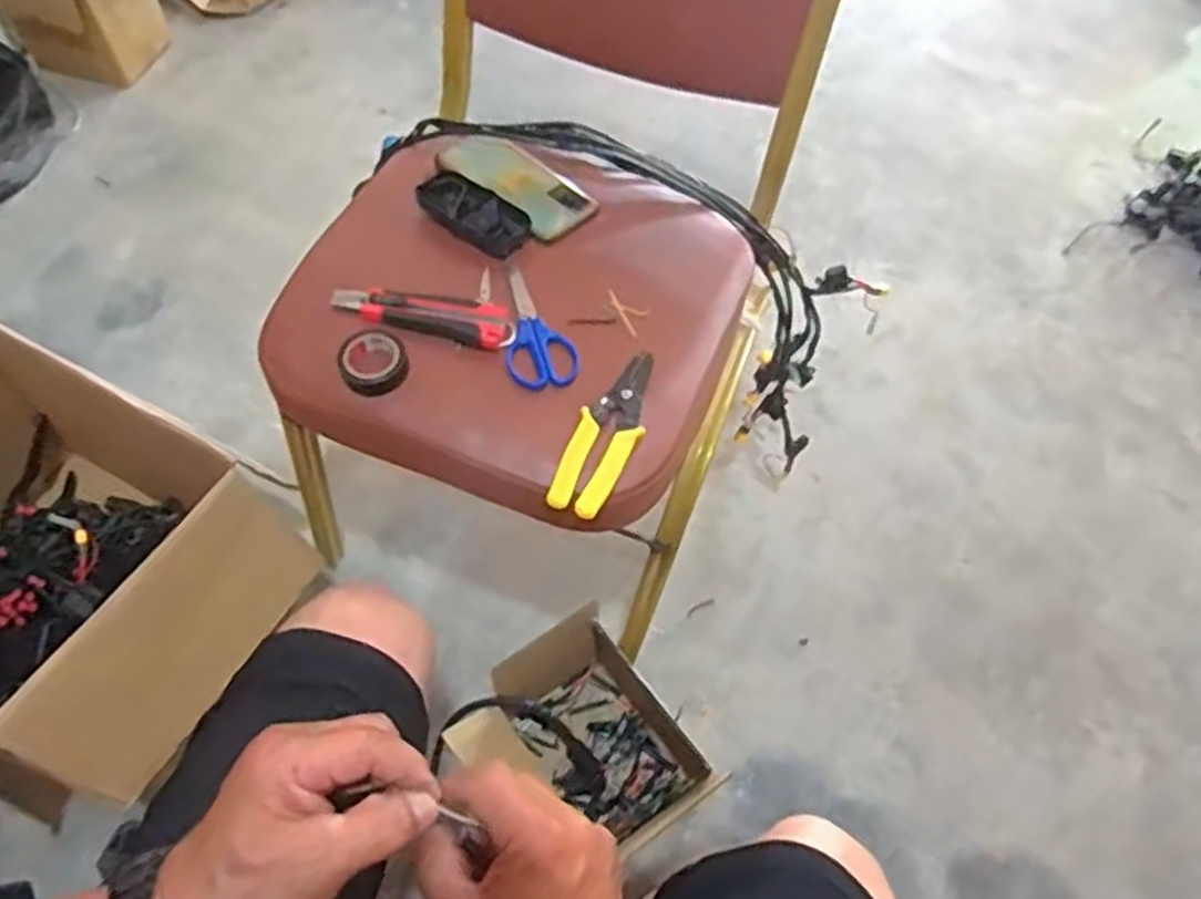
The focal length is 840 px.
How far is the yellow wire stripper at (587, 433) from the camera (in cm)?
67.4
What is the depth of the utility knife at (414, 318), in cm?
71.6
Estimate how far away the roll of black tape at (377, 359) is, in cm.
68.5
